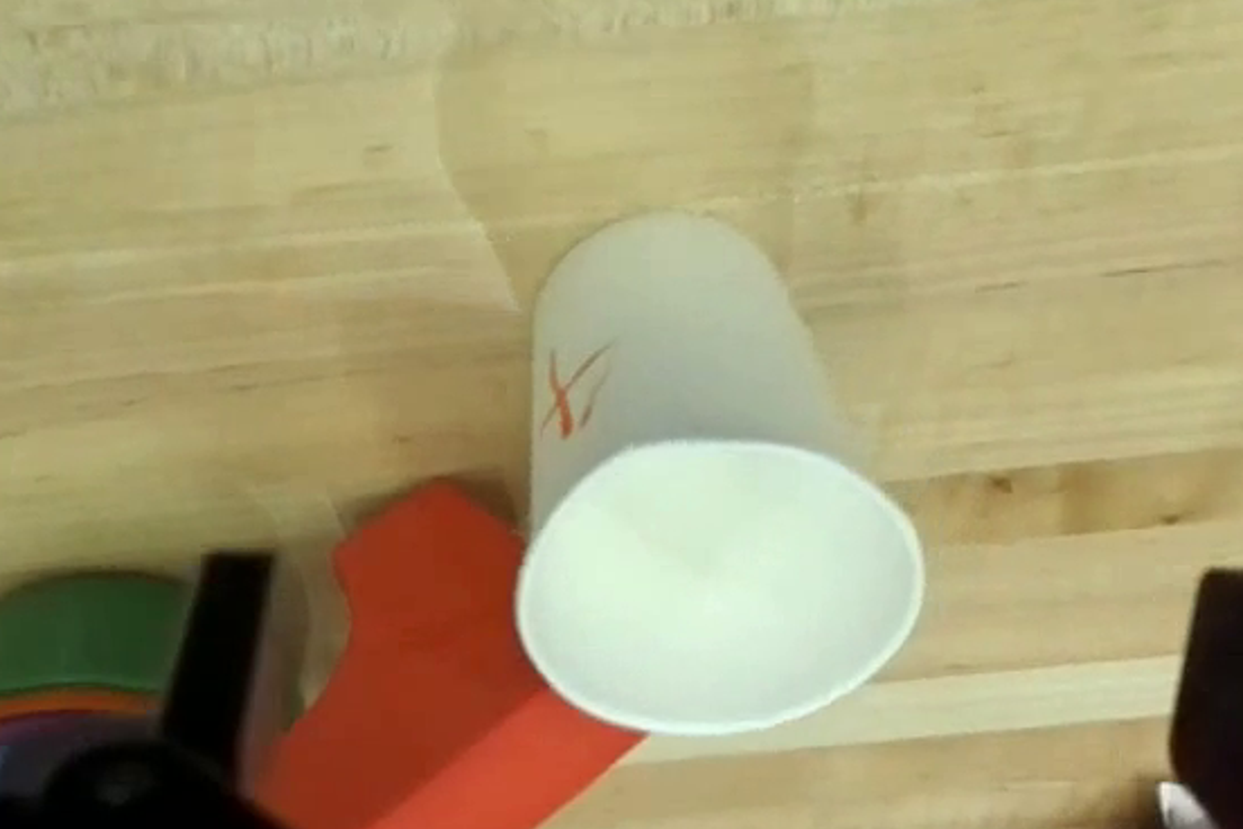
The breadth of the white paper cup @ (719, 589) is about 6 centimeters.
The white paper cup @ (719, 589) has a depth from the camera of 34 centimeters.
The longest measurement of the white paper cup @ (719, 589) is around 11 centimeters.
